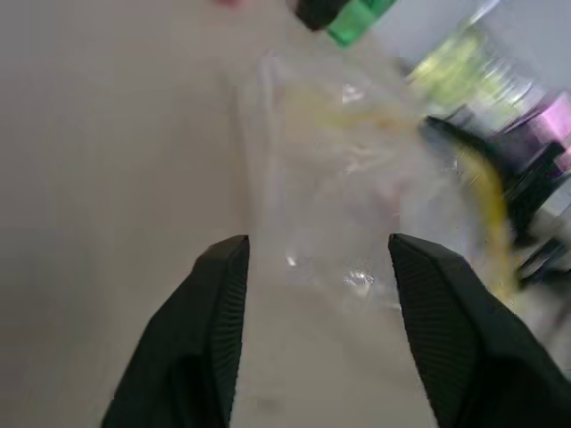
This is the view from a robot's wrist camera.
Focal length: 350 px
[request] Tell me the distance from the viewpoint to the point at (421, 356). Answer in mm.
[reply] About 77 mm from the camera.
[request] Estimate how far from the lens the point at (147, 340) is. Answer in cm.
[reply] It's 6.1 cm away.
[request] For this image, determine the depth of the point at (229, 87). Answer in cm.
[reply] The camera is 30.2 cm from the point at (229, 87).
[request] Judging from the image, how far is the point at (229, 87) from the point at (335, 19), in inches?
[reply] My estimate is 12.8 in.
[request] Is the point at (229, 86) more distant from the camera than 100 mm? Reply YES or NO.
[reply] YES
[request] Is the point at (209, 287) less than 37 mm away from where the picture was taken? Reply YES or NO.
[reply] NO
